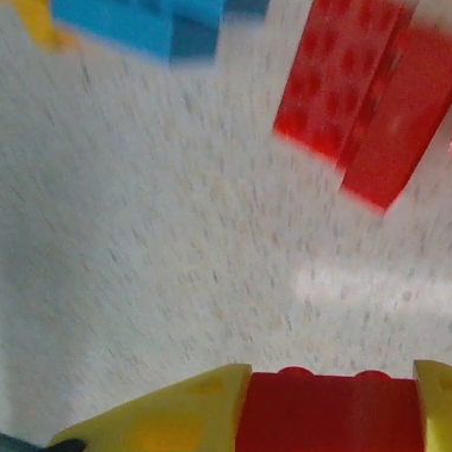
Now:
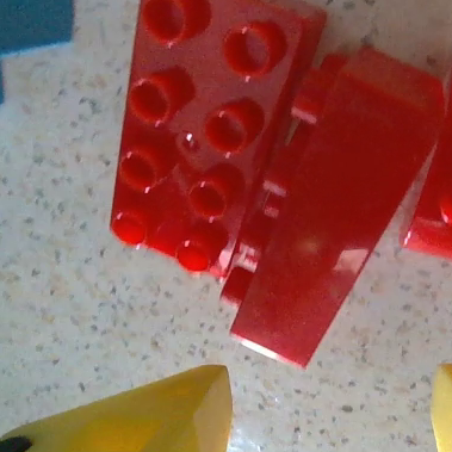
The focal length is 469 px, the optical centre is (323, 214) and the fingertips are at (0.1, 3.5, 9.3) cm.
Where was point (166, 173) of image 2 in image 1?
[313, 94]
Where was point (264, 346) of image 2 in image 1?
[360, 194]
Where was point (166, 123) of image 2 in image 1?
[318, 62]
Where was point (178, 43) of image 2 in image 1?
[332, 16]
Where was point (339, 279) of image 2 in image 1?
[410, 148]
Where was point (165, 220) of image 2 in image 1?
[308, 124]
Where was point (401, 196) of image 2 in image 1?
[448, 95]
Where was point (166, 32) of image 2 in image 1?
[327, 9]
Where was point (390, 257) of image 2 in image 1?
[444, 166]
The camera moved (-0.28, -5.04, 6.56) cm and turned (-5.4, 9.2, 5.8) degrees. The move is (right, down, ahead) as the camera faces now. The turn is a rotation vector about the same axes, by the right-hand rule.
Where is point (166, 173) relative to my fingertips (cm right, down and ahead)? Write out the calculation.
Match in image 1: (313, 94)
Lens distortion: small
Corrected for the turn = (313, 94) rotated by (5.4, -9.2, -5.8) degrees = (220, 48)
Parallax in y = 48 − 173 = -125 px
Pixels from centre = 48 − 214 = -166 px
Depth = (focal length × move down − pixels from centre × move ahead) / parallax = (469 × (-5.04) − (-166) × 6.56) / (-125) = (-2363.76 − (-1088.96)) / (-125) = -1274.8 / (-125) = 10.2 cm
Right of the camera = (x − centre x) × depth / focal length = (166 − 323) × 10.2 / 469 = -3.4 cm
Down from the camera = (y − centre y) × depth / focal length = (173 − 214) × 10.2 / 469 = -0.9 cm
From the fingertips = (right, down, depth) − fingertips = (-3.4, -0.9, 10.2) − (0.1, 3.5, 9.3) = (-3.5, -4.4, 0.9) cm
Between the fingers? no
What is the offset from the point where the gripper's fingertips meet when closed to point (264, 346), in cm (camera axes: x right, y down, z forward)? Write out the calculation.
Match in image 1: (360, 194)
Lens distortion: small
Corrected for the turn = (360, 194) rotated by (5.4, -9.2, -5.8) degrees = (280, 150)
Parallax in y = 150 − 346 = -196 px
Pixels from centre = 150 − 214 = -64 px
Depth = (focal length × move down − pixels from centre × move ahead) / parallax = (469 × (-5.04) − (-64) × 6.56) / (-196) = (-2363.76 − (-419.84)) / (-196) = -1943.92 / (-196) = 9.9 cm
Right of the camera = (x − centre x) × depth / focal length = (264 − 323) × 9.9 / 469 = -1.2 cm
Down from the camera = (y − centre y) × depth / focal length = (346 − 214) × 9.9 / 469 = 2.8 cm
From the fingertips = (right, down, depth) − fingertips = (-1.2, 2.8, 9.9) − (0.1, 3.5, 9.3) = (-1.3, -0.7, 0.6) cm
Between the fingers? maybe
